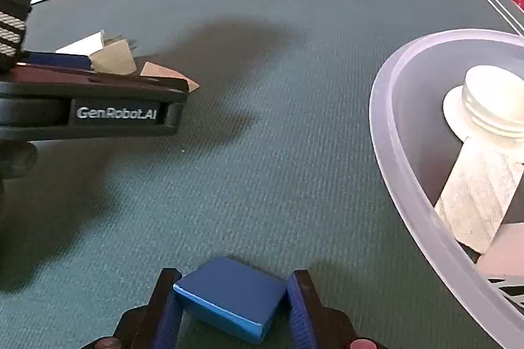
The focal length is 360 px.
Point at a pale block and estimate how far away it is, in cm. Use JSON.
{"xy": [483, 180], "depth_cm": 12.1}
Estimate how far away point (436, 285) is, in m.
0.120
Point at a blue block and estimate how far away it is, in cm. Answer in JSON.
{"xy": [226, 294], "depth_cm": 10.9}
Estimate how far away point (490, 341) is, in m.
0.099
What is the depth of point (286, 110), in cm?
19.9
